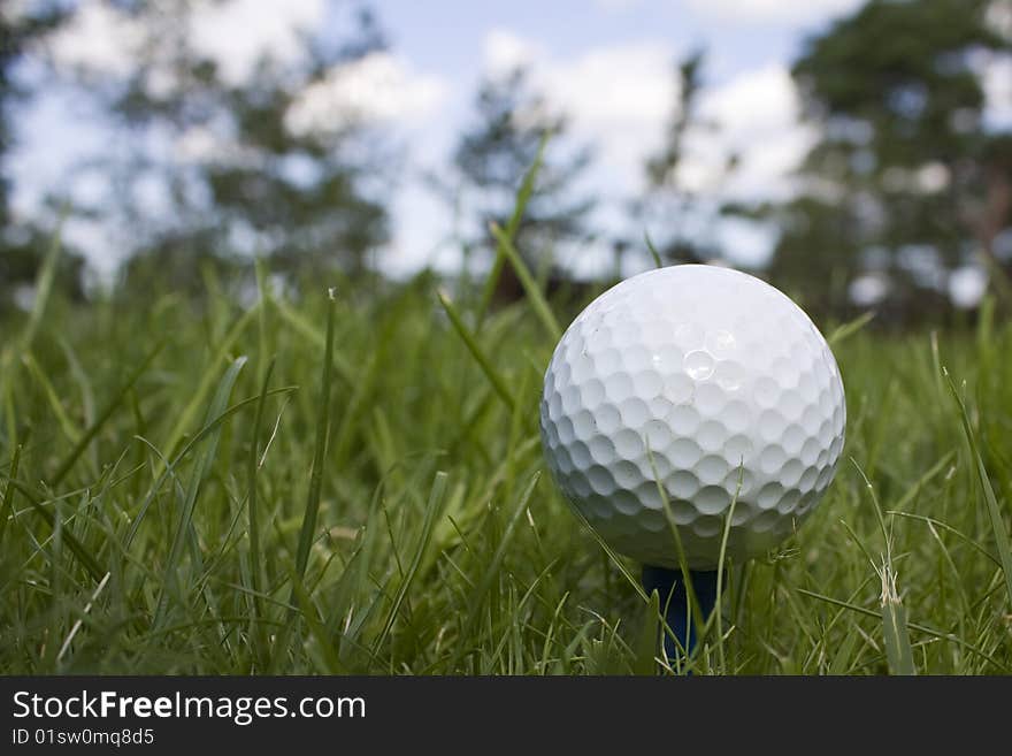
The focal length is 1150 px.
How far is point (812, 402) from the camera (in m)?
0.170
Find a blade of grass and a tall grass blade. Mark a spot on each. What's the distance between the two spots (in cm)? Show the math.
Blade of grass: pixel (255, 522), depth ≈ 14.6 cm
Tall grass blade: pixel (319, 448), depth ≈ 15.2 cm
Difference in the image plane ≈ 1.2 cm
Depth difference = 15.2 - 14.6 = 0.6 cm
Straight-line distance = sqrt(difference in the image plane^2 + depth difference^2) = sqrt(1.2^2 + 0.6^2) = 1.3 cm
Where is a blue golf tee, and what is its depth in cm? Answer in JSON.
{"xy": [681, 603], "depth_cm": 16.8}
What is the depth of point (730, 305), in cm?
16.9
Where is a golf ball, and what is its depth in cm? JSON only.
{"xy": [692, 414], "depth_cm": 16.3}
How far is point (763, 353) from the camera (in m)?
0.167
